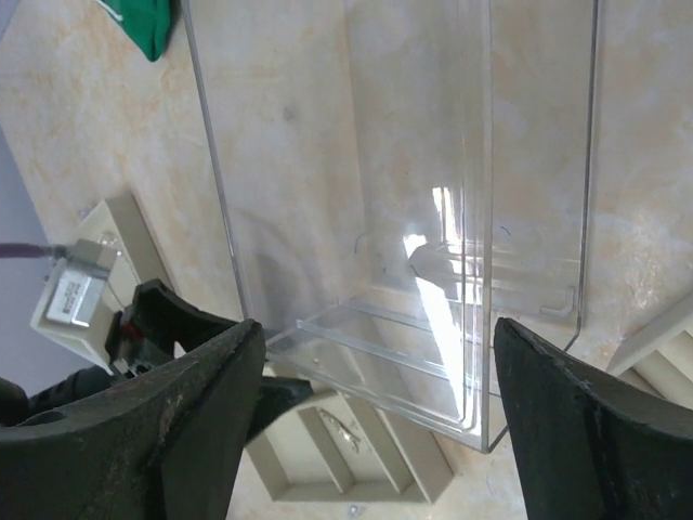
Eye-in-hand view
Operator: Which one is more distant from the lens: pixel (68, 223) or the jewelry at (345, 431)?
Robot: pixel (68, 223)
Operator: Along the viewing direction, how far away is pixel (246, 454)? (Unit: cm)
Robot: 54.6 cm
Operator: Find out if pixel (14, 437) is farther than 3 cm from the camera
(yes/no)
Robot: yes
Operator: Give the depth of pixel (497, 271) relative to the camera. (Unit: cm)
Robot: 25.1 cm
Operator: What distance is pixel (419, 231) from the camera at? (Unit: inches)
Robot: 11.0 in
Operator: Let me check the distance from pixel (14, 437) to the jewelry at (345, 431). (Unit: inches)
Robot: 14.4 in
